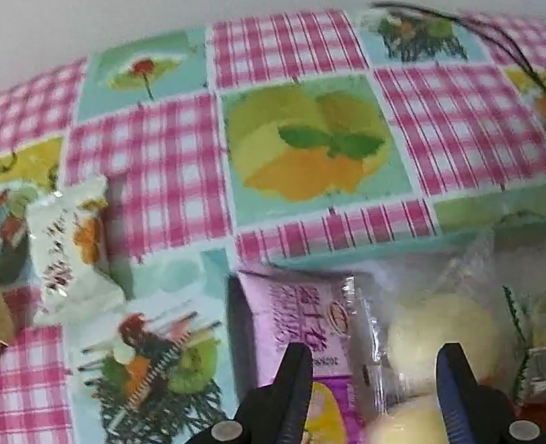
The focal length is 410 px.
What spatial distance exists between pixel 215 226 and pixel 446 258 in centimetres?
13.9

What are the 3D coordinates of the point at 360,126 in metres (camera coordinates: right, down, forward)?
(0.059, -0.067, 0.276)

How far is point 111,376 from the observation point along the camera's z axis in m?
0.212

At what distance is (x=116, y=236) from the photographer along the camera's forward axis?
9.87 inches

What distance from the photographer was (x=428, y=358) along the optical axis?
0.165 metres

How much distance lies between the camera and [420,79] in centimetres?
30.0

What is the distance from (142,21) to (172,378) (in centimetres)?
30.3

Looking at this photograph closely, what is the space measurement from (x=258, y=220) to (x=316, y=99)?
0.347ft

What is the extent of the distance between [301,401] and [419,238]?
0.142 metres

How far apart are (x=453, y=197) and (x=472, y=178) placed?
22mm

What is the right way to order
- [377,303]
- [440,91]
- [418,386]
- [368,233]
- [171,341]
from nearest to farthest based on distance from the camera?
1. [418,386]
2. [377,303]
3. [171,341]
4. [368,233]
5. [440,91]

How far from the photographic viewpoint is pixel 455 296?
0.185 metres

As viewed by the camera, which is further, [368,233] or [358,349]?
[368,233]

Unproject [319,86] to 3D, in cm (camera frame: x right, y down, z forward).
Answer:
(3.1, -10.3, 29.8)

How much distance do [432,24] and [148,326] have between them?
0.349 m

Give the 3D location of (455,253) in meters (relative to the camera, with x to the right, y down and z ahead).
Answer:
(0.103, 0.017, 0.215)

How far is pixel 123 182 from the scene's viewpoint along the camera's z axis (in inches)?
10.56

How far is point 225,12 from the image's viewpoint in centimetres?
34.3

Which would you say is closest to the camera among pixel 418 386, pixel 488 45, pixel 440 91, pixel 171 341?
pixel 418 386

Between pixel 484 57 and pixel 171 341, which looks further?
pixel 484 57

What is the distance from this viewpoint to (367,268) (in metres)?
0.213

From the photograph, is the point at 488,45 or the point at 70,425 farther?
the point at 488,45

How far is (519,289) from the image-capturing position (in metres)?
0.211
